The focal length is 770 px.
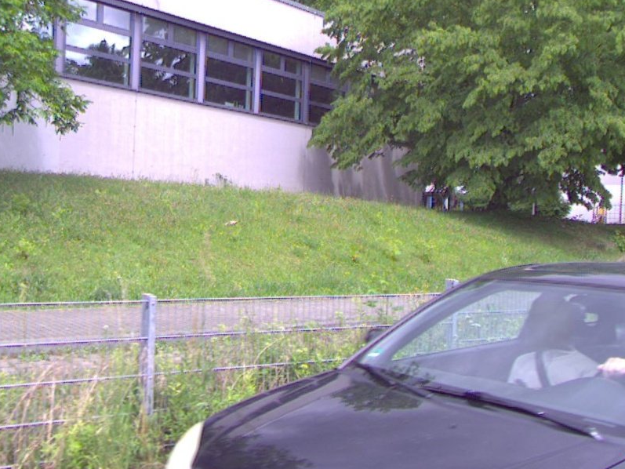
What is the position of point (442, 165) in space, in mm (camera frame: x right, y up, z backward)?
(4008, 2121, -25494)

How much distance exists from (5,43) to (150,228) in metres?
4.13

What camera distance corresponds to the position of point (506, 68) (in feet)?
76.3

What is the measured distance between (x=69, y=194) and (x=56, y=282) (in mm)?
4590

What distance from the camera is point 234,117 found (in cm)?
2875

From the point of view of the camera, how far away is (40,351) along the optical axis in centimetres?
738

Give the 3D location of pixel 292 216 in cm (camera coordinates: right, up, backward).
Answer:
(-50, 40, -1780)

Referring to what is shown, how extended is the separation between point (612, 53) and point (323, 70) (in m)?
12.0

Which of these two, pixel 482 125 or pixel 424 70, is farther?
pixel 424 70

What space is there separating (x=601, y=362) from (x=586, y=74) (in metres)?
20.5

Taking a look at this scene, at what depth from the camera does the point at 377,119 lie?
90.8 feet

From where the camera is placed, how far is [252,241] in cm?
1532

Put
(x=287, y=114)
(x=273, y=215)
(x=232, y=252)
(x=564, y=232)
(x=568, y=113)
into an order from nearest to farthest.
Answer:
1. (x=232, y=252)
2. (x=273, y=215)
3. (x=568, y=113)
4. (x=564, y=232)
5. (x=287, y=114)

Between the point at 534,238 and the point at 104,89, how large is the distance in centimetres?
1379

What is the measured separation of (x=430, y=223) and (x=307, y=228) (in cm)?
581

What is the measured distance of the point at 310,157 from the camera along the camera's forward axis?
3273cm

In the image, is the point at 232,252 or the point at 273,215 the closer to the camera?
the point at 232,252

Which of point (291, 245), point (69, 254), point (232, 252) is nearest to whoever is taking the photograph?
point (69, 254)

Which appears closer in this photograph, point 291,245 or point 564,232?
point 291,245

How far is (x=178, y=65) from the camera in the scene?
26.5 meters

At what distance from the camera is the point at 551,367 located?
173 inches

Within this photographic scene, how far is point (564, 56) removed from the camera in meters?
24.4

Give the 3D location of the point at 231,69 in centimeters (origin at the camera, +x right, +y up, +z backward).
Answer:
(-355, 686, -3314)
